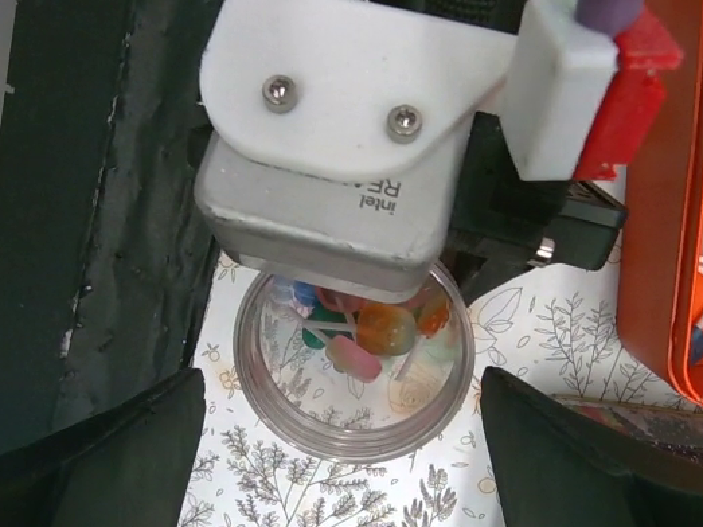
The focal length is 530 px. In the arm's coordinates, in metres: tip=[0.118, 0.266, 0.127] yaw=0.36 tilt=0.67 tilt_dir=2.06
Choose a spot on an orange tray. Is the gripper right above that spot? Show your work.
Orange tray: at (664, 296)
Going straight down, the gripper lands at: (355, 341)
Gap right in the picture ≈ 0.117 m
Gap up in the picture ≈ 0.015 m
Picture right, in the arm's axes = (cos(yaw), sin(yaw)) = (cos(0.36), sin(0.36)) = (0.936, 0.352)
Picture up, in the arm's axes = (-sin(yaw), cos(yaw)) = (-0.352, 0.936)
Move = gap right × picture right + gap up × picture up = 0.117 × (0.936, 0.352) + 0.015 × (-0.352, 0.936) = (0.104, 0.055) m
Target = tip + move = (0.118, 0.266) + (0.104, 0.055) = (0.222, 0.321) m
Length of the move = √(0.104² + 0.055²) = 0.118 m
Lined up (within 0.02 m)? 0.118 ≥ 0.02, so no
